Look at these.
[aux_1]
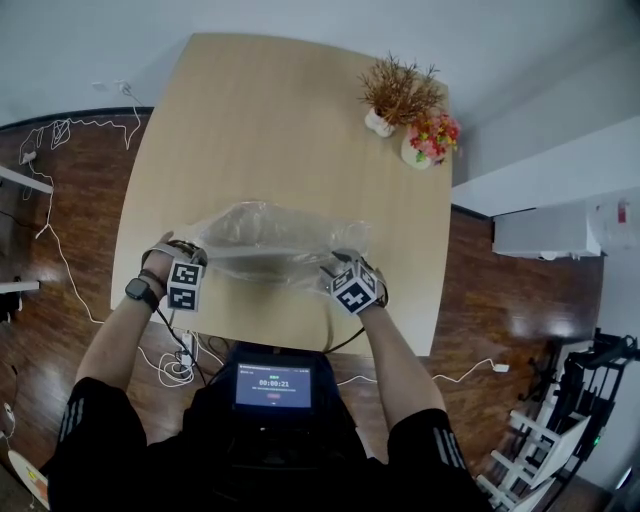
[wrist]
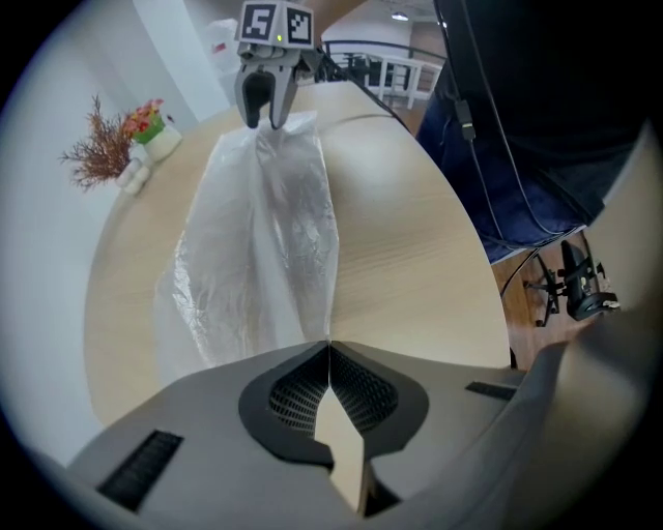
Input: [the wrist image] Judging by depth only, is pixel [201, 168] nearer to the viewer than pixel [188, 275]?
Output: No.
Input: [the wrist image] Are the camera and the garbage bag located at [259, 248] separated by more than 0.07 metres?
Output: Yes.
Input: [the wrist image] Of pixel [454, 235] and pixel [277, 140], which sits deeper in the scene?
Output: Pixel [277, 140].
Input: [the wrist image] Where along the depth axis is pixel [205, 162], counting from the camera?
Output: 0.233 metres.
